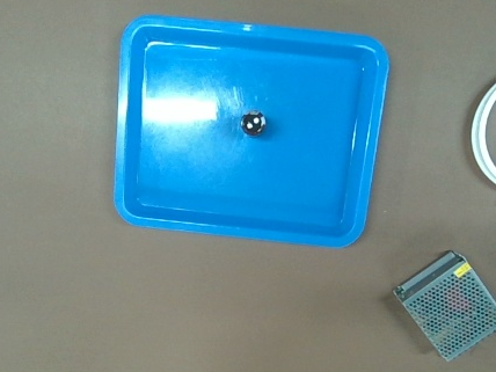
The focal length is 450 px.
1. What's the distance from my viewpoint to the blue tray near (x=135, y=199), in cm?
61.6 centimetres.
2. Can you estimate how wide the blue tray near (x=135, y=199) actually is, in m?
0.335 metres.
